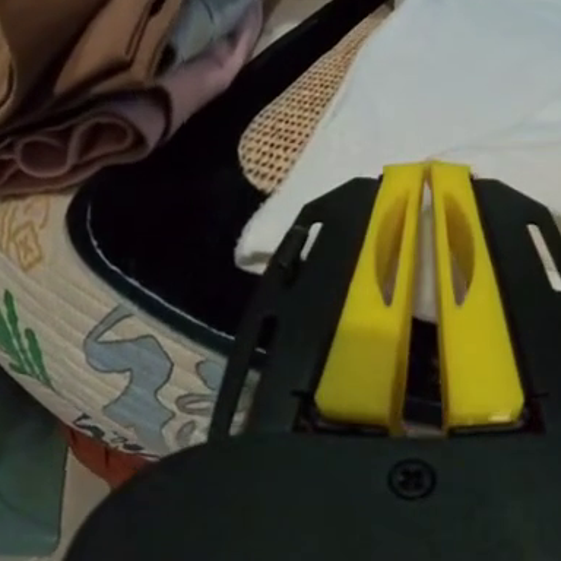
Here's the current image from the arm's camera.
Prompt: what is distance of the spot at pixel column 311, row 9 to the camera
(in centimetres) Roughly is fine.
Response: 52 centimetres.

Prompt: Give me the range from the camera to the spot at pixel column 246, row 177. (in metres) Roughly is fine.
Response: 0.29 metres.

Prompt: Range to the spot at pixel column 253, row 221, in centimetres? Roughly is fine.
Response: 23 centimetres.

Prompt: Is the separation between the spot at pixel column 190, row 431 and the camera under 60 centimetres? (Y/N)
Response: Y.

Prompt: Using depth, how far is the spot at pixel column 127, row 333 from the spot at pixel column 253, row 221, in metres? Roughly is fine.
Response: 0.13 metres.

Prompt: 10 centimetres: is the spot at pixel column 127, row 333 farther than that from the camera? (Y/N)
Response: Y.

